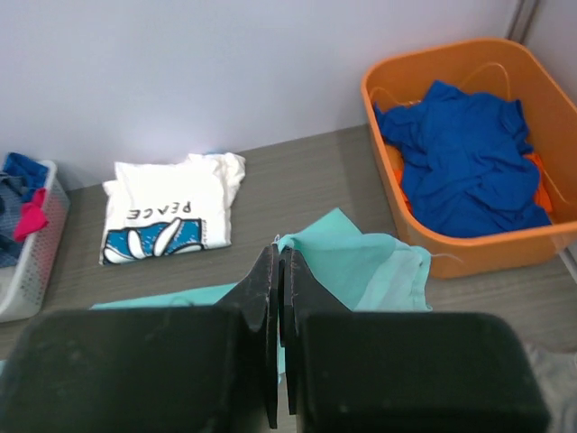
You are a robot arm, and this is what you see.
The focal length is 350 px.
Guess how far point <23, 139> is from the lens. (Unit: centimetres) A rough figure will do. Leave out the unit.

70

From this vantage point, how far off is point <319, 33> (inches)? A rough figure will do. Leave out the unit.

23

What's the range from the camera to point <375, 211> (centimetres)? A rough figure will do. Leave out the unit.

65

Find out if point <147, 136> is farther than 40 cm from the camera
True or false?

true

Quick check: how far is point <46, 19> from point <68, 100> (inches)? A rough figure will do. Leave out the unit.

6

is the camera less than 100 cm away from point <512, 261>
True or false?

true

